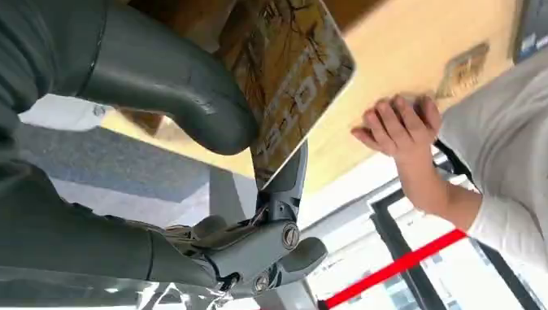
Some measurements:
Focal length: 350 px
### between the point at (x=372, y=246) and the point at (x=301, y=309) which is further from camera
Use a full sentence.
Ranking the point at (x=372, y=246) and the point at (x=301, y=309) by depth, the farther comes out as the point at (x=372, y=246).

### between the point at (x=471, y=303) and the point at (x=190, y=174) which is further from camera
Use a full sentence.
Ranking the point at (x=471, y=303) and the point at (x=190, y=174) by depth, the farther comes out as the point at (x=471, y=303).

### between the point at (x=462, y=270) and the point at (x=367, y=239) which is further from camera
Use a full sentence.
Ranking the point at (x=462, y=270) and the point at (x=367, y=239) by depth, the farther comes out as the point at (x=367, y=239).

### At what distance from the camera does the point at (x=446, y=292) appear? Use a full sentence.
Measured from the camera, the point at (x=446, y=292) is 3.19 meters away.

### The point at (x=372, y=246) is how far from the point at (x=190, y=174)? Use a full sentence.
The real-world distance between the point at (x=190, y=174) and the point at (x=372, y=246) is approximately 2.62 meters.

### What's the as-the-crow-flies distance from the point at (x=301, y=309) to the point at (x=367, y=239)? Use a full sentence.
Going straight from the point at (x=301, y=309) to the point at (x=367, y=239) covers 2.82 meters.

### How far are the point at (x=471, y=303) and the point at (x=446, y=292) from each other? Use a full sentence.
From the point at (x=471, y=303) to the point at (x=446, y=292) it is 0.20 meters.

